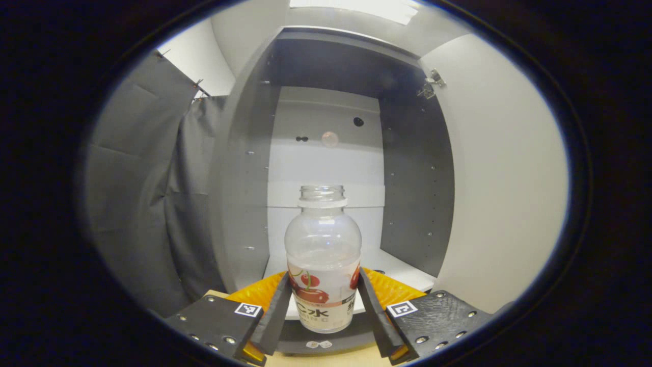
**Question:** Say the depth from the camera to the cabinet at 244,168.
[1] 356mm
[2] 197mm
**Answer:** [2]

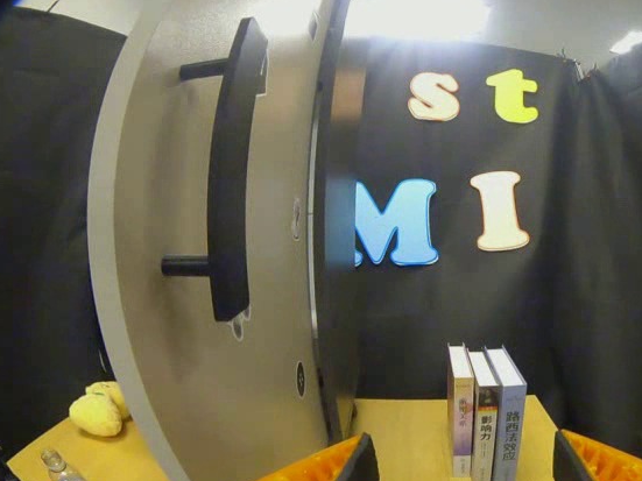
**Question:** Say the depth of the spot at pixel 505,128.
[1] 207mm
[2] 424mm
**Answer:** [2]

